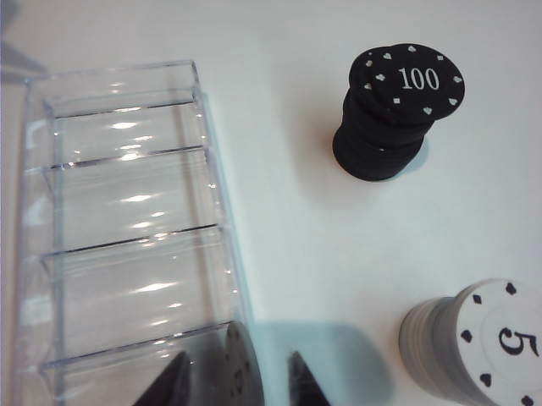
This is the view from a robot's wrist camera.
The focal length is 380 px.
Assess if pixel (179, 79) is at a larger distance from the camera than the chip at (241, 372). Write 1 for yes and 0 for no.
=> 1
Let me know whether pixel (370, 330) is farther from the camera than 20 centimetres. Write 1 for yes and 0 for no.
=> 0
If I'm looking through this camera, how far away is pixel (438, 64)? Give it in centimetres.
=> about 15.7 centimetres
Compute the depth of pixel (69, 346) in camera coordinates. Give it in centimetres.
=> about 14.8 centimetres
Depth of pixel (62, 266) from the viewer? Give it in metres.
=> about 0.160 metres
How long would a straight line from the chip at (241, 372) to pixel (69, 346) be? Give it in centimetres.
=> about 7.2 centimetres
